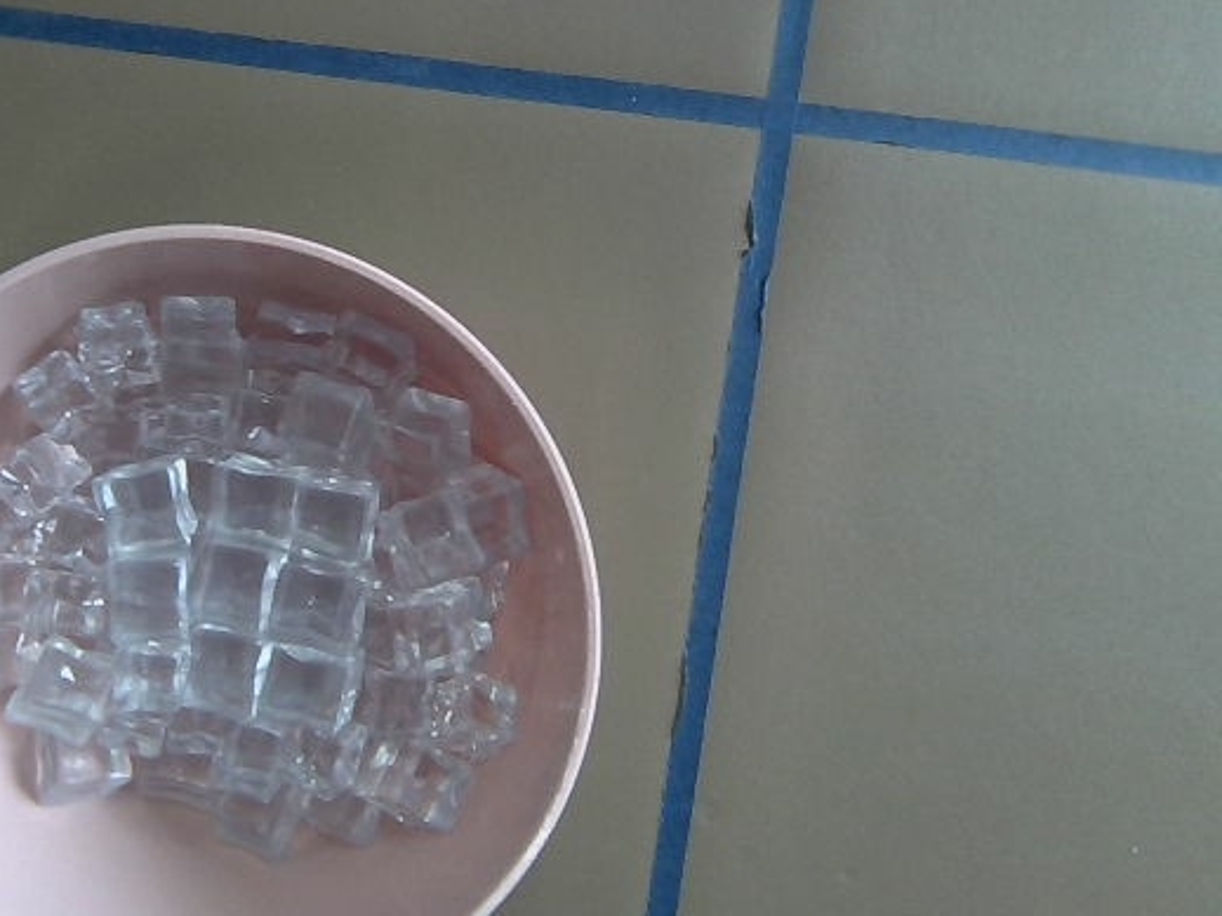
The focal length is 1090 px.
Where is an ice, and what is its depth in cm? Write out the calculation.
Location: (88, 771)
Endpoints: (36, 770), (130, 770)
Span in pixels = 130 - 36 = 94 px
Physical span ≈ 2.7 cm
Depth = focal length × physical span / span in pixels = 1090 × 2.7 / 94 = 31.3 cm
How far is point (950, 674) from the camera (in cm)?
35.6
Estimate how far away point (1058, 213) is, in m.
0.352
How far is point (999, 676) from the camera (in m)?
0.355
